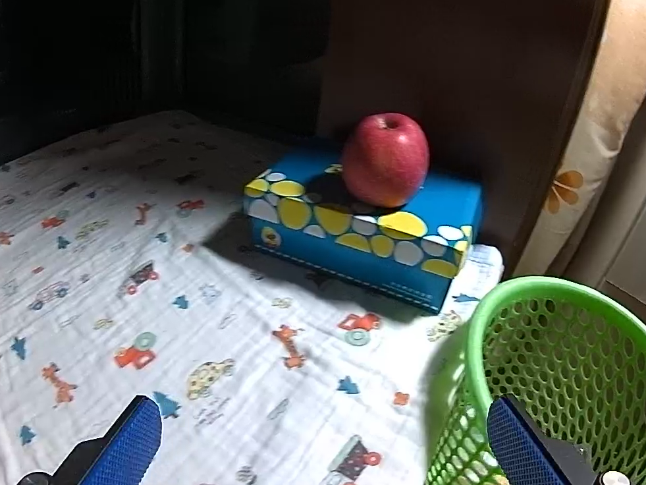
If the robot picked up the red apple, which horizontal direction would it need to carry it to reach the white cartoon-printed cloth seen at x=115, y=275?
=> Left
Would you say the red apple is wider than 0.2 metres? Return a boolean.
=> False
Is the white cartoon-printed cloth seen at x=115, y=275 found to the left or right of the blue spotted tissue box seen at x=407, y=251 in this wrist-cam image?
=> Left
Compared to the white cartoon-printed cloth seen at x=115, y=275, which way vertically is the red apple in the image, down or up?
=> Up
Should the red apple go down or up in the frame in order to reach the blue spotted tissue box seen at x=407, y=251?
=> Down
